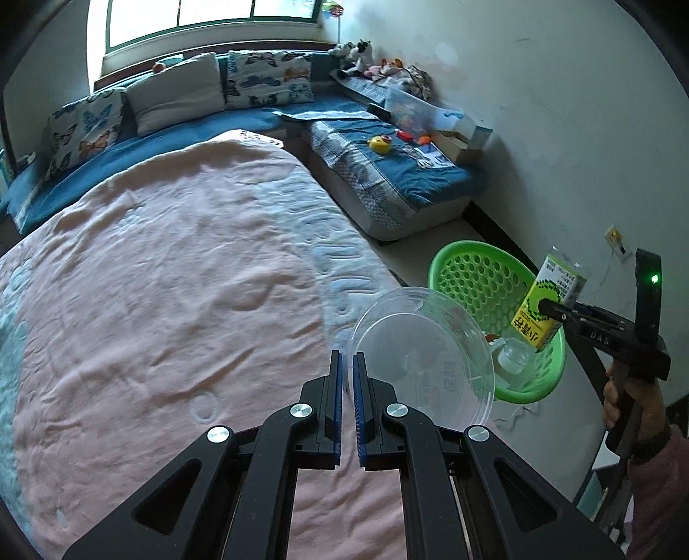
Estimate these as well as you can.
Measure how far the surface at 530,367 and the surface at 401,70 are from each other. (Unit: m) A rough figure will do. Reply in plain English.
=> The distance separating the surface at 530,367 and the surface at 401,70 is roughly 1.88 m.
What's the distance from my viewpoint to the surface at 401,70 in m? A rough figure will do. Reply in plain English.
=> The distance between the lens and the surface at 401,70 is 1.29 m.
What is the depth value of the surface at 514,443 in m? A rough figure will do. Reply in plain English.
=> The distance between the camera and the surface at 514,443 comes out to 0.81 m.
distance from camera to the surface at 406,96 in m? A rough figure will do. Reply in plain English.
=> The z-distance from the camera to the surface at 406,96 is 1.17 m.
The surface at 530,367 and the surface at 223,397: which one is nearer to the camera? Reply in plain English.
=> Comparing the surface at 530,367 with the surface at 223,397, the nearer to the camera is the surface at 223,397.
